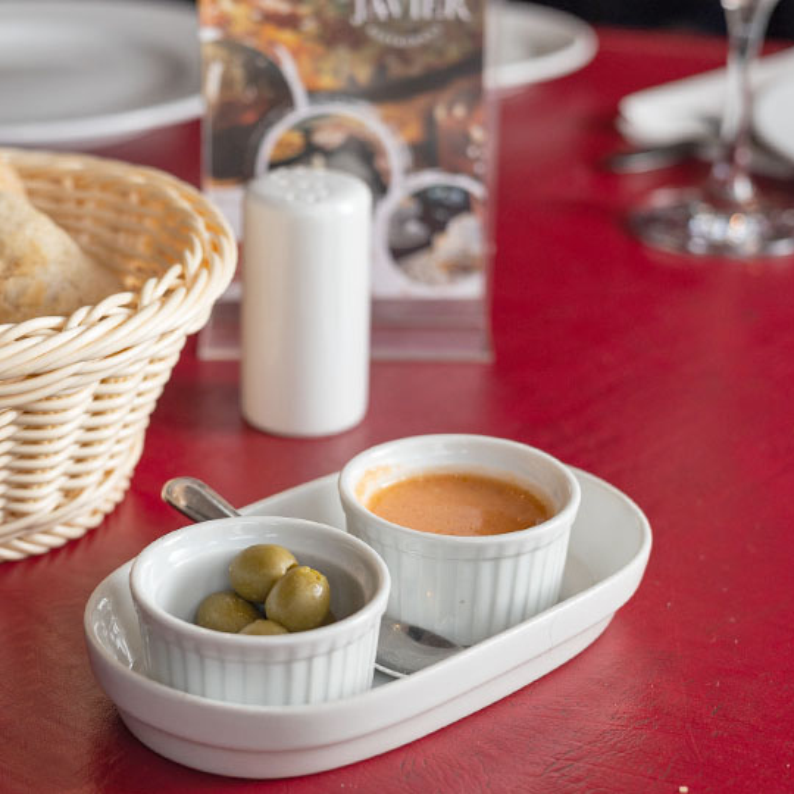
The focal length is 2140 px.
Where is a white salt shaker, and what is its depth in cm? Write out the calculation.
Location: (306, 303)
Edge pixels: (303, 433), (306, 168)
Span in pixels = sqrt((306 - 303)^2 + (433 - 168)^2) = 265 px
Real span ≈ 8.7 cm
Depth = focal length * real span / span in pixels = 2140 * 8.7 / 265 = 70.3 cm
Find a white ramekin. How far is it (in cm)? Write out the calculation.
Location: (249, 655)
Edge pixels: (134, 602), (378, 625)
Span in pixels = sqrt((378 - 134)^2 + (625 - 602)^2) = 245 px
Real span ≈ 6.2 cm
Depth = focal length * real span / span in pixels = 2140 * 6.2 / 245 = 54.2 cm
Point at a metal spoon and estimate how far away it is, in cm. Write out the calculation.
Location: (393, 635)
Edge pixels: (166, 483), (434, 662)
Span in pixels = sqrt((434 - 166)^2 + (662 - 483)^2) = 322 px
Real span ≈ 8.7 cm
Depth = focal length * real span / span in pixels = 2140 * 8.7 / 322 = 57.8 cm
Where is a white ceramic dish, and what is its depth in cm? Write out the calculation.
Location: (390, 699)
Edge pixels: (125, 721), (637, 584)
Span in pixels = sqrt((637 - 125)^2 + (721 - 584)^2) = 530 px
Real span ≈ 13.7 cm
Depth = focal length * real span / span in pixels = 2140 * 13.7 / 530 = 55.3 cm
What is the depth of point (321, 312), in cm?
70.4
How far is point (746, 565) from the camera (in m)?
0.642
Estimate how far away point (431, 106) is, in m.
0.768
